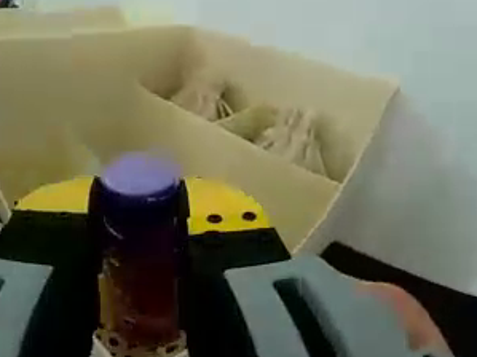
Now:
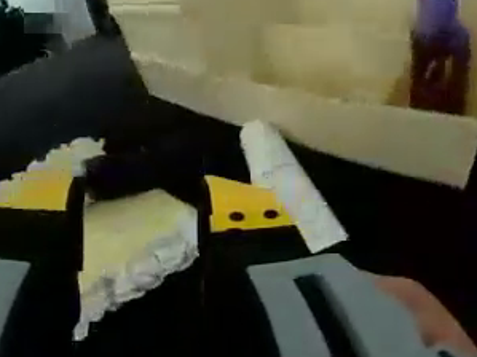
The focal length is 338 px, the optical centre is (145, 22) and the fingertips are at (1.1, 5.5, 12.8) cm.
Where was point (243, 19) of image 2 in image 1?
[48, 111]
